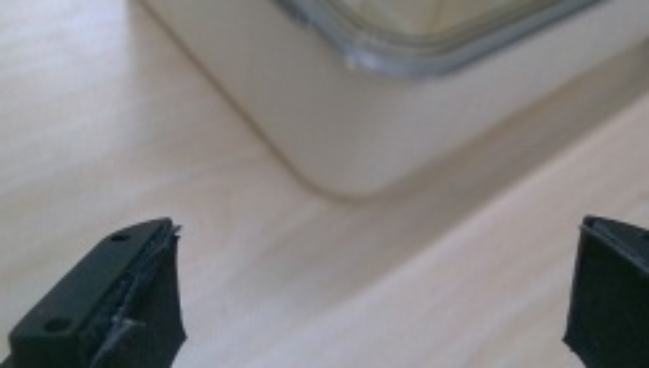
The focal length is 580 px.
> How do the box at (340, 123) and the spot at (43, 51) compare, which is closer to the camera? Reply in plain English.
Looking at the box at (340, 123) and the spot at (43, 51), what sits nearer the lens is the box at (340, 123).
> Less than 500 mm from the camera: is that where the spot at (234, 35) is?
yes
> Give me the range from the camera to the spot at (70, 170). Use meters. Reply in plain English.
The spot at (70, 170) sits 0.222 m from the camera.
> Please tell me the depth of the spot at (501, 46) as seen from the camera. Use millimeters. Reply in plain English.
From the viewpoint of this photo, the spot at (501, 46) is 195 mm away.
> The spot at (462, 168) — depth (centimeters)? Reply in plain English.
Looking through the camera, the spot at (462, 168) is about 26.4 cm away.
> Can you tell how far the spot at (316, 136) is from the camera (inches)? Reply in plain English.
Seen from the camera, the spot at (316, 136) lies at a depth of 8.5 in.
